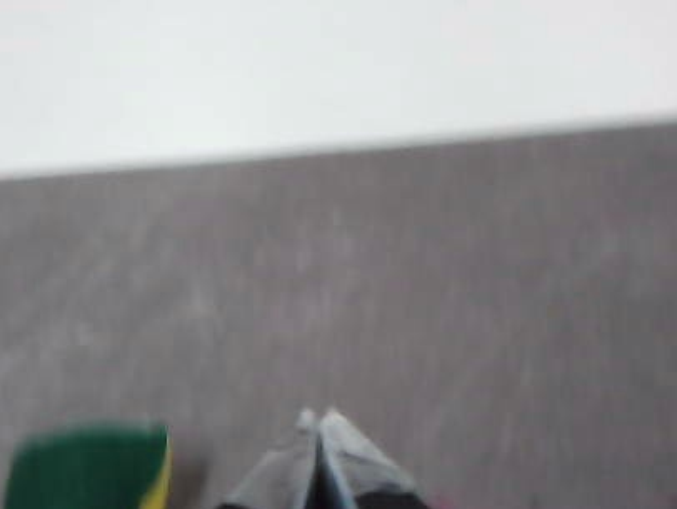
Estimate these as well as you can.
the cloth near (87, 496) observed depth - 28.4 cm.
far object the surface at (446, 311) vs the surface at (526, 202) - The surface at (526, 202).
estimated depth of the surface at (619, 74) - 72.3 cm.
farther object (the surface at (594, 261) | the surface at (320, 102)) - The surface at (320, 102).
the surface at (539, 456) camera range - 32.7 cm.
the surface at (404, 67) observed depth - 74.4 cm.
